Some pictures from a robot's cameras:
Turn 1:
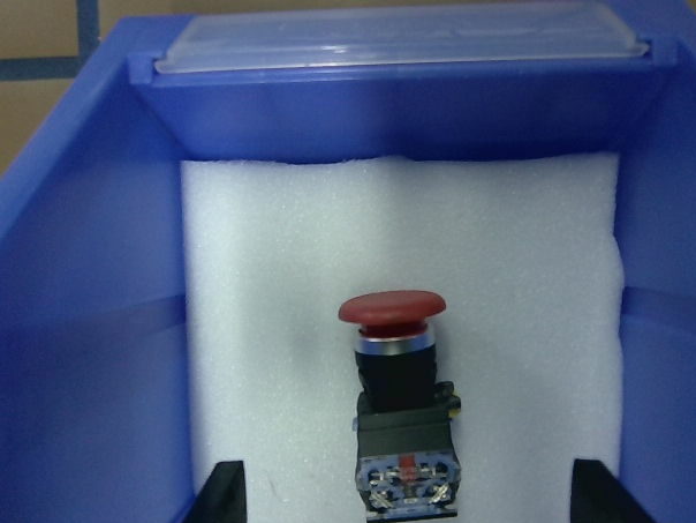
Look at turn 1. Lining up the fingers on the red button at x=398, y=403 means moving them 0.3cm left and 1.1cm up.
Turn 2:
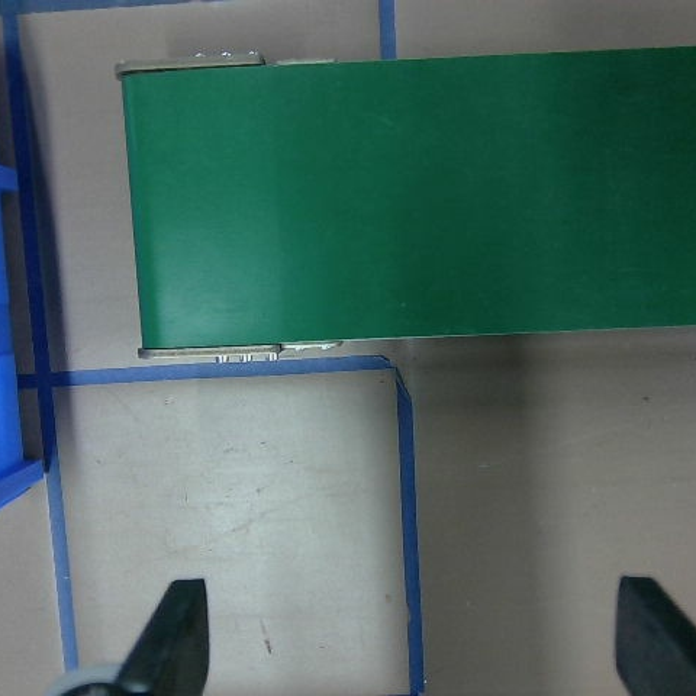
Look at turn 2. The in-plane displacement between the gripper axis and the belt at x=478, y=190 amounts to 4.8cm right and 12.1cm up.
